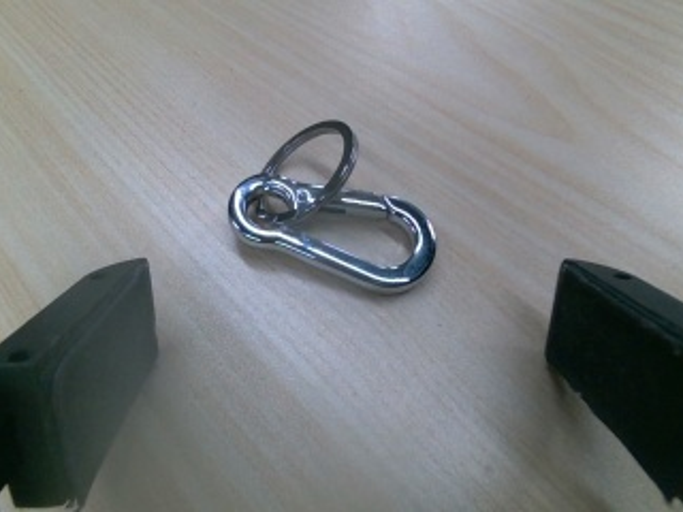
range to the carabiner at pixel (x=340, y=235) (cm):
11
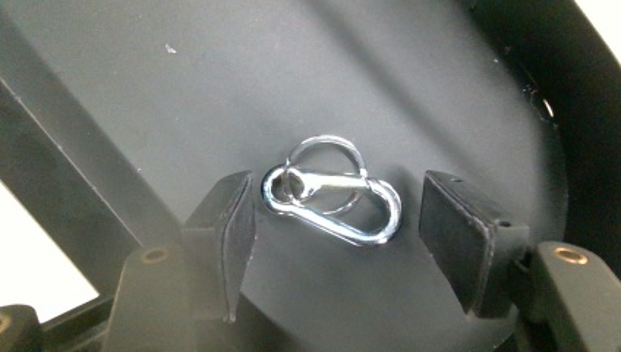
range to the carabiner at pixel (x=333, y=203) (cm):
12
